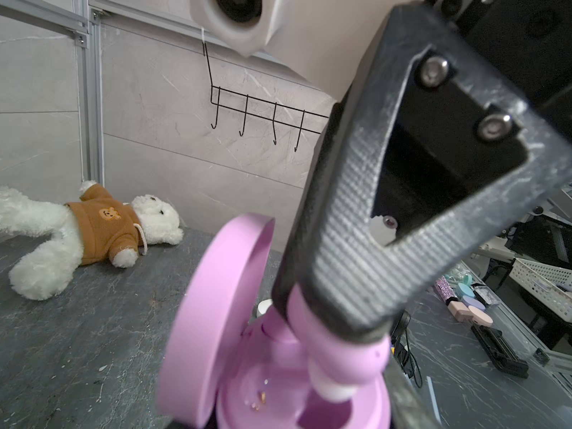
**Question:** What depth would a depth sensor at the camera report for point column 144, row 148, in centimetres?
**Answer:** 71.4 cm

**Question:** What's the straight distance from point column 227, row 173 over to point column 144, row 148, in centimetres?
**Answer:** 24.0 cm

**Question:** Estimate how far from the lens point column 117, row 43 is. Answer in centimetres.
**Answer:** 61.7 cm

